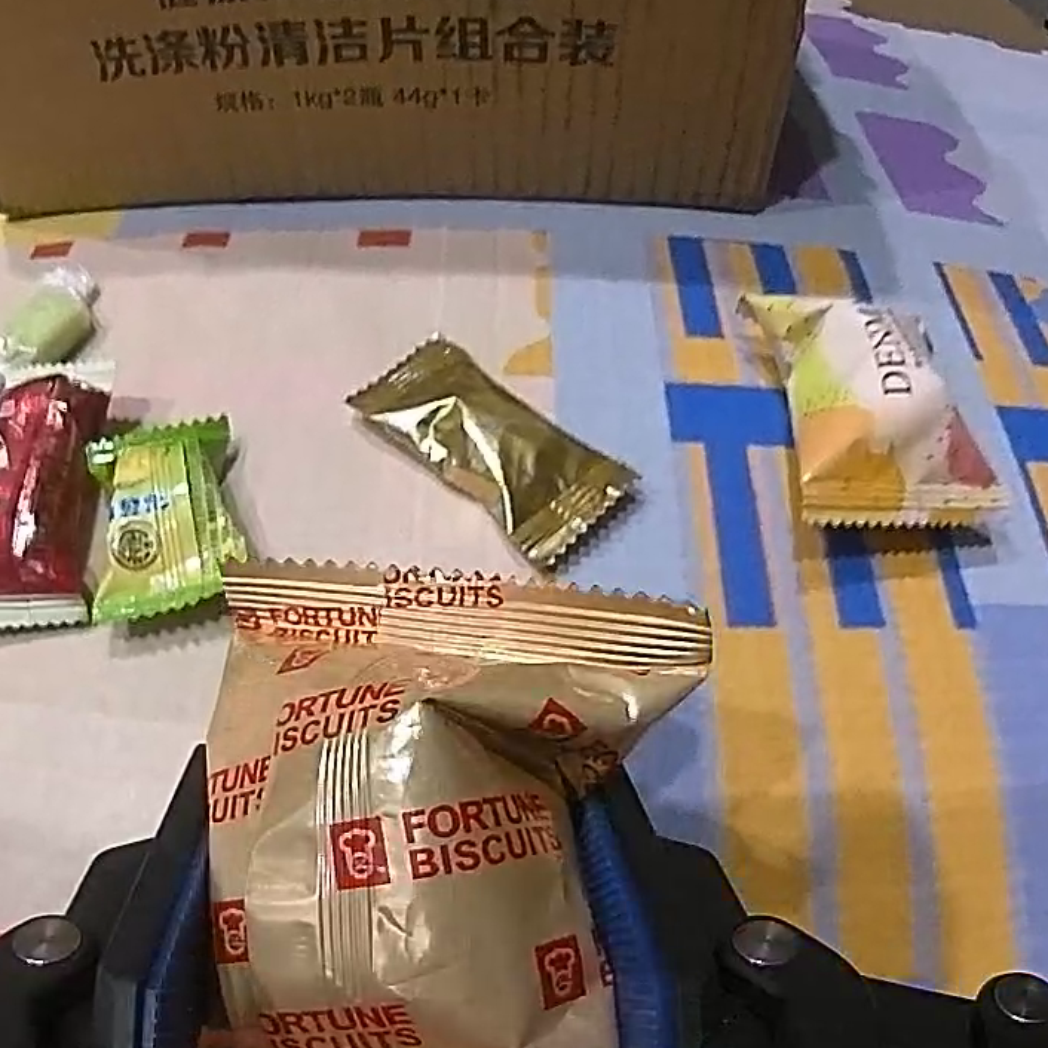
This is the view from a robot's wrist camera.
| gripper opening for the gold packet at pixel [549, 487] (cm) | 2.2 |
